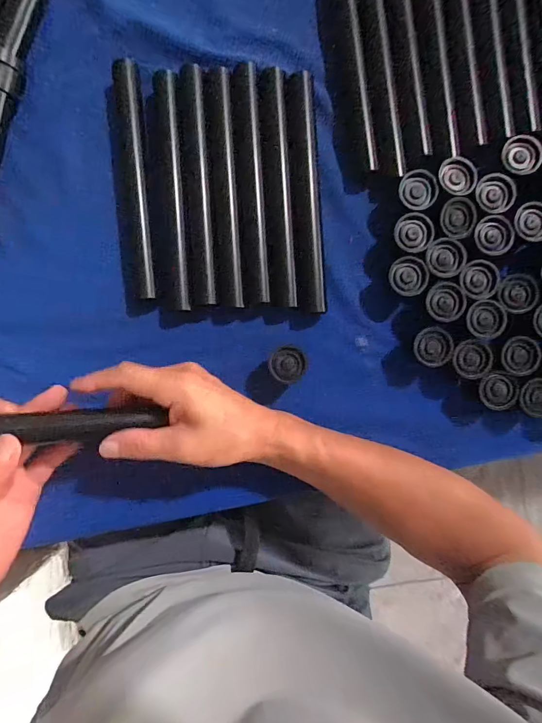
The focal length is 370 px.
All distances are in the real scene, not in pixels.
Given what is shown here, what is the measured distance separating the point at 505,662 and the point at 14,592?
103.2 cm

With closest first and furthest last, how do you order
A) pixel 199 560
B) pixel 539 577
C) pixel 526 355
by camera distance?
pixel 539 577 → pixel 526 355 → pixel 199 560

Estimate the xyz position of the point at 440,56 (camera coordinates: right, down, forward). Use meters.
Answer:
(0.155, -0.278, 0.342)

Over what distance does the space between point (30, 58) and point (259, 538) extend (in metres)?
0.540

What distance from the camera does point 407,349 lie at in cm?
35.0

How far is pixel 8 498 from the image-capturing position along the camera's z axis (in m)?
0.297

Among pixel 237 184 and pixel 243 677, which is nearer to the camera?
pixel 243 677

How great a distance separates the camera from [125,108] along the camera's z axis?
1.149 ft

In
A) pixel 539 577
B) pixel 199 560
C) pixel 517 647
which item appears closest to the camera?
pixel 517 647

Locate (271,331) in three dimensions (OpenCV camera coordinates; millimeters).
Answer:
(1, -29, 360)

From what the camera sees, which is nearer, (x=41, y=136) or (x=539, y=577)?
(x=539, y=577)

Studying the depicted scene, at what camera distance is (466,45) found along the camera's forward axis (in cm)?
34.6

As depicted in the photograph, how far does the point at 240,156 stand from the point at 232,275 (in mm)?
111

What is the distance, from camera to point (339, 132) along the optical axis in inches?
14.15

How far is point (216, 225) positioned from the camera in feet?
1.144

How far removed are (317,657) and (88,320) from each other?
341 millimetres

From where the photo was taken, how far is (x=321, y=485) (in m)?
0.316

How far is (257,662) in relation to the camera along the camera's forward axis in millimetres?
274

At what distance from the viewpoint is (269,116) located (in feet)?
1.137

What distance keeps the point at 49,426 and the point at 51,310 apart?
11.1cm

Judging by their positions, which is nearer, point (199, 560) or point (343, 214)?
point (343, 214)

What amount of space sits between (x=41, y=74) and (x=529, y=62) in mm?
461

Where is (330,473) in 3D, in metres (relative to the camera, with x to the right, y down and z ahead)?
(0.049, 0.091, 0.307)
